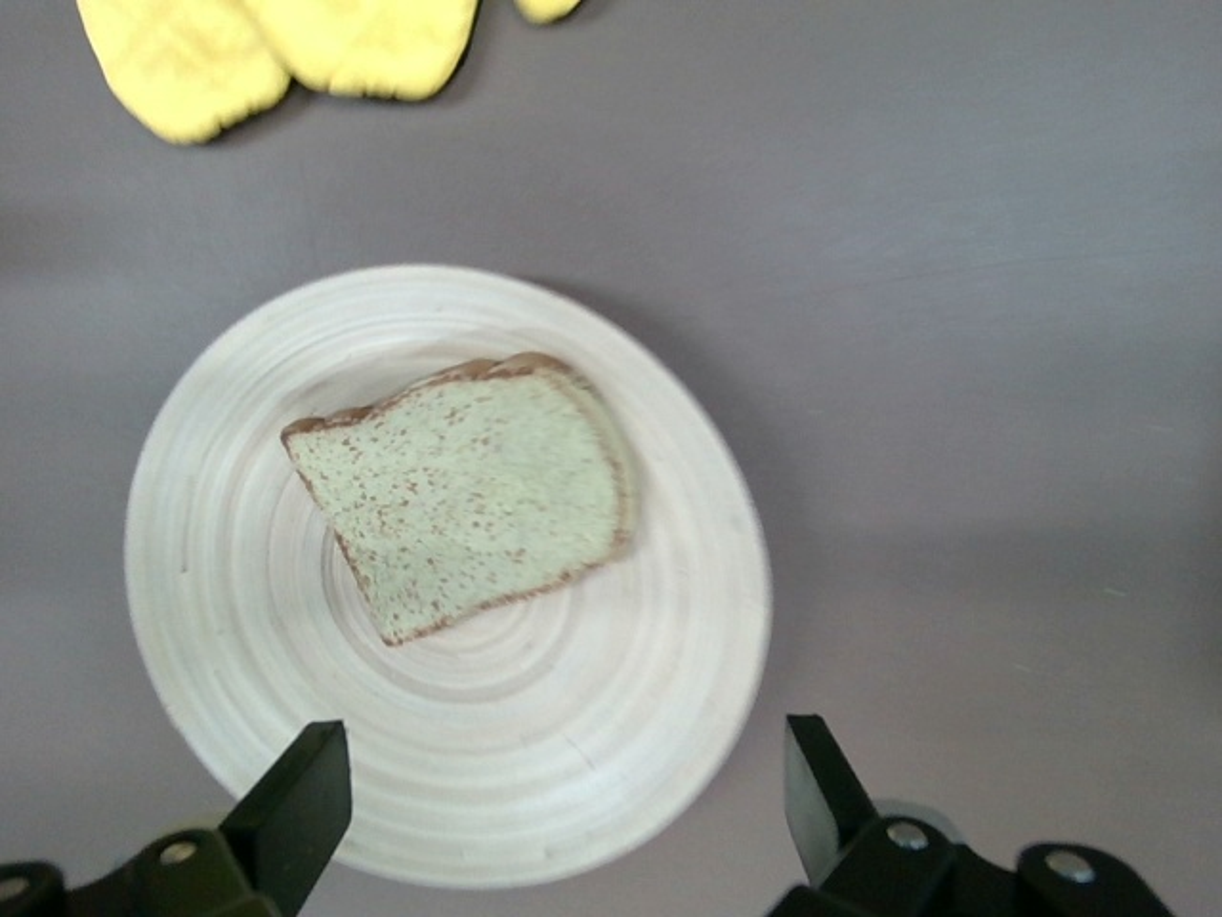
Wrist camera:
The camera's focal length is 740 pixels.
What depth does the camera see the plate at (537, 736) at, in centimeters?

37 centimeters

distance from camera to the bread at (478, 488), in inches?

13 inches

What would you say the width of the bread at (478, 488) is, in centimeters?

14 centimeters

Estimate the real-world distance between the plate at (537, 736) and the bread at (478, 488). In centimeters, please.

14 centimeters

